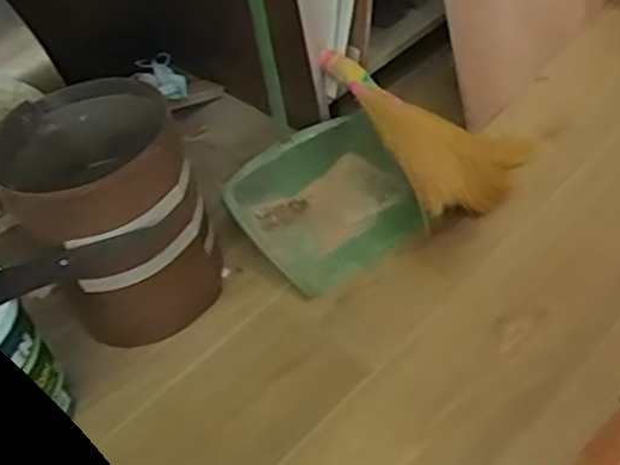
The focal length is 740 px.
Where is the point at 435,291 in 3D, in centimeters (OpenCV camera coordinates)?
(18.3, 8.6, 107.1)

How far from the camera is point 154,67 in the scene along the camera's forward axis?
4.437ft

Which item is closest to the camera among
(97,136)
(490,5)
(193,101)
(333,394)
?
(333,394)

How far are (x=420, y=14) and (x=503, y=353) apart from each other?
2.353 feet

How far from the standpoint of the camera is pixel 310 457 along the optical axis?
911 millimetres

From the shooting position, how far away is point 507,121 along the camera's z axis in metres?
1.303

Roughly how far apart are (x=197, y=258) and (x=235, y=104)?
0.494 m

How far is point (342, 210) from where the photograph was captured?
1.192 metres

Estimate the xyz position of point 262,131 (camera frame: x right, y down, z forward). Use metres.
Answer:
(-0.090, -0.193, 1.425)

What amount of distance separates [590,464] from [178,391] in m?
0.726

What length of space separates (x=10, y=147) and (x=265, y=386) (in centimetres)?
45.8

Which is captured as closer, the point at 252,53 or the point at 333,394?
the point at 333,394

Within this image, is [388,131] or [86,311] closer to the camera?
[86,311]

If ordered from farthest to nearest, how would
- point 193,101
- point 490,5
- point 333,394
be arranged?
point 193,101 → point 490,5 → point 333,394

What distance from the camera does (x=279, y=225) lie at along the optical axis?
3.945ft

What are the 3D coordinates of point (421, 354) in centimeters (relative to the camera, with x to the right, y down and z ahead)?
(15.1, 16.5, 99.6)

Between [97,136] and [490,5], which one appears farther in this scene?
[490,5]

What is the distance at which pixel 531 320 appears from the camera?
1.005 m

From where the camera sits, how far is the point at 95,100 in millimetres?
1042

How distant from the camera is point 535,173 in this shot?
1.204m

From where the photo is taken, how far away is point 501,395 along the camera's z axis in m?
0.931

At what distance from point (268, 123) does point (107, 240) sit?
0.579m

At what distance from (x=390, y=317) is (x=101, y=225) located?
1.350ft
